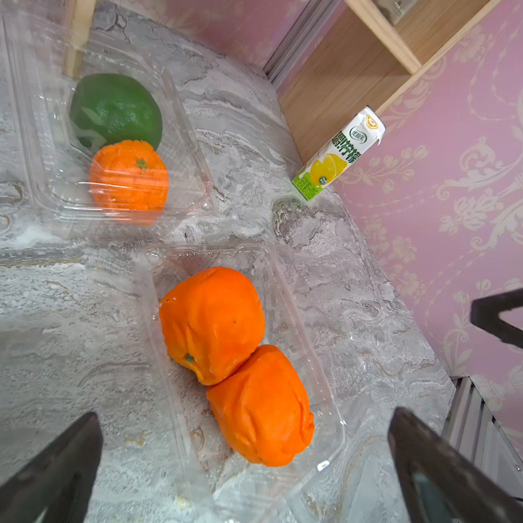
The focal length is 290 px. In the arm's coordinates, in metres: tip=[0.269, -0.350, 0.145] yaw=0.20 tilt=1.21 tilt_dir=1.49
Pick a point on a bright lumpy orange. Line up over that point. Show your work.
Bright lumpy orange: at (260, 400)
Going straight down, the gripper lands at: (116, 457)
Error right in the picture ≈ 0.066 m
Error up in the picture ≈ 0.028 m
Picture right, in the arm's axes = (cos(yaw), sin(yaw)) = (cos(0.20), sin(0.20)) = (0.980, 0.199)
Picture up, in the arm's axes = (-sin(yaw), cos(yaw)) = (-0.199, 0.980)
Move = error right · picture right + error up · picture up = 0.066 · (0.980, 0.199) + 0.028 · (-0.199, 0.980) = (0.059, 0.041) m
Target = tip + move = (0.269, -0.350) + (0.059, 0.041) = (0.328, -0.309) m
Length of the move = √(0.059² + 0.041²) = 0.072 m
Lined up before the move (within 0.02 m)? 0.072 ≥ 0.02, so no
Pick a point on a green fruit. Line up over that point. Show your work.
Green fruit: at (115, 111)
Going straight down, the gripper lands at: (116, 457)
Error right in the picture ≈ -0.076 m
Error up in the picture ≈ 0.214 m
Picture right, in the arm's axes = (cos(yaw), sin(yaw)) = (cos(0.20), sin(0.20)) = (0.980, 0.199)
Picture up, in the arm's axes = (-sin(yaw), cos(yaw)) = (-0.199, 0.980)
Move = error right · picture right + error up · picture up = -0.076 · (0.980, 0.199) + 0.214 · (-0.199, 0.980) = (-0.117, 0.195) m
Target = tip + move = (0.269, -0.350) + (-0.117, 0.195) = (0.152, -0.155) m
Length of the move = √((-0.117)² + 0.195²) = 0.227 m
Lined up before the move (within 0.02 m)? 0.227 ≥ 0.02, so no
